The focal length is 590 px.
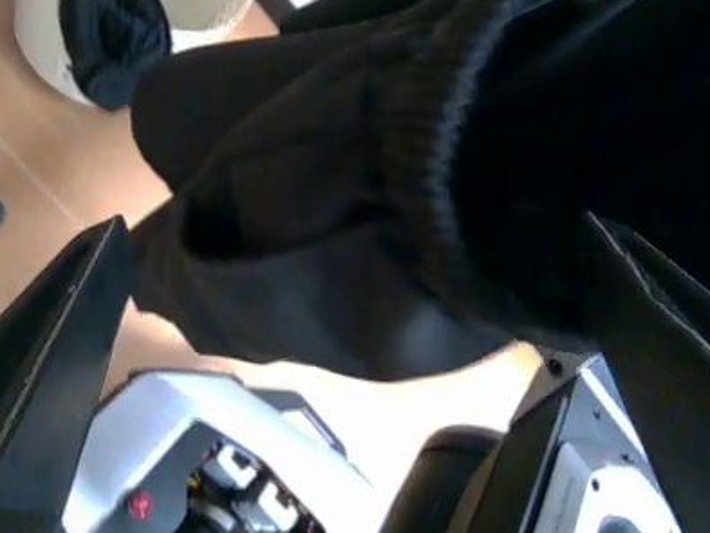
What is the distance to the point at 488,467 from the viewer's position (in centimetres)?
38.3

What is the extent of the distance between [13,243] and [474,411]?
1.138 meters

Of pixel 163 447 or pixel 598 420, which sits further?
pixel 163 447

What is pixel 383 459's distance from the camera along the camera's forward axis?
4.252 feet

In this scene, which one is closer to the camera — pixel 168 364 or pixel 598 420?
pixel 598 420

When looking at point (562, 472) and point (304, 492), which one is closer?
point (562, 472)

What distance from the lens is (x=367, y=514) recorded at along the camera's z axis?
0.934m

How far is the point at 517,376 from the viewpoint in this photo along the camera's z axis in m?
1.704

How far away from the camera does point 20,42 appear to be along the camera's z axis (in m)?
1.074

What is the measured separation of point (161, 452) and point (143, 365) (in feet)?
1.029

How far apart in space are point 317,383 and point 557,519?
977mm

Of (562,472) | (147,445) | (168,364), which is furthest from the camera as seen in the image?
(168,364)

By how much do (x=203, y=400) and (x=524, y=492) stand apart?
0.596 meters

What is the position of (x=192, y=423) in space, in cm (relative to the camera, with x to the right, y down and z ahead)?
(-23.5, 22.7, 83.4)

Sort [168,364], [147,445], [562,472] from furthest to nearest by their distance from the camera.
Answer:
[168,364] → [147,445] → [562,472]

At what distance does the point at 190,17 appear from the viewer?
1.141 meters

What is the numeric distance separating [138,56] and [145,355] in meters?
0.526

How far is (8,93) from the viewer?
41.68 inches

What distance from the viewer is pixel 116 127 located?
46.59 inches

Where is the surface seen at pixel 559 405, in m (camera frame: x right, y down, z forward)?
(0.129, 0.088, 0.383)

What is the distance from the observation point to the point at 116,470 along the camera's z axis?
2.397 feet

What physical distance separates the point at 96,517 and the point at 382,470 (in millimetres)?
707

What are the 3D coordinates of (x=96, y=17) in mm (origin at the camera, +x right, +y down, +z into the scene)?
(-402, -389, 876)
